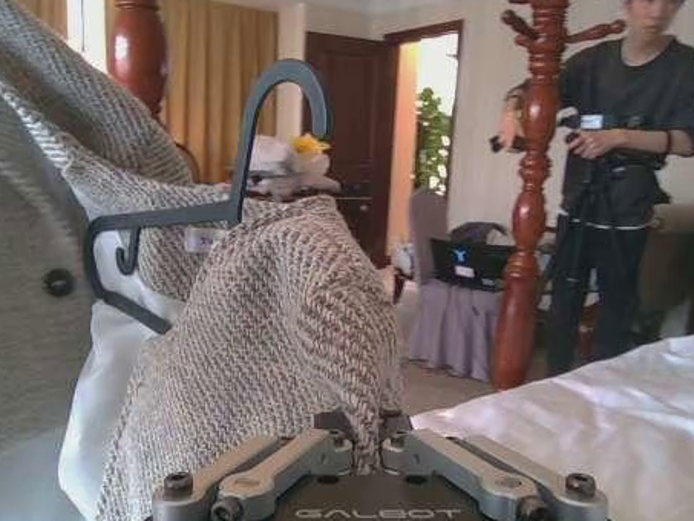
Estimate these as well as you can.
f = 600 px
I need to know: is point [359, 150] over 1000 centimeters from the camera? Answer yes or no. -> No
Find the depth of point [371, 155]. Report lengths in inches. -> Around 214.7 inches
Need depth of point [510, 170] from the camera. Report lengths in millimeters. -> Around 4378 millimeters
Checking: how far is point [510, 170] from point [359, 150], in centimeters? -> Around 150.3 centimeters
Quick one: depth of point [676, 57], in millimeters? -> Around 2027 millimeters
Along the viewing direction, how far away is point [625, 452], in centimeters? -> Around 94.8 centimeters
